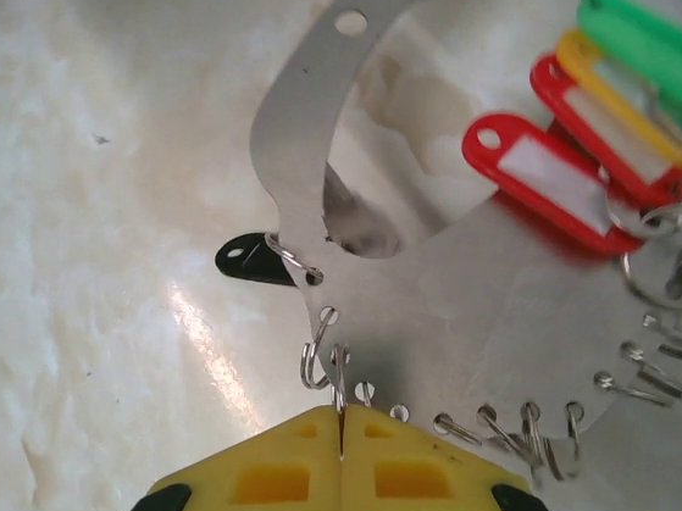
(1) Roughly how far is the surface at (294, 496) from the surface at (177, 128) in the actual scene, in inches? Round it.
Solution: 6
(2) What is the depth value of the surface at (177, 128), in inches? Round it.
Solution: 7
(3) How far from the camera would you say the surface at (591, 312) is, in inches? Round it.
Solution: 4
(4) Estimate the distance from the camera to the surface at (531, 389). (Unit: inches) Round it.
Solution: 4
(5) how about the surface at (294, 496), is it farther than 2.1 inches from the camera
Solution: Yes.
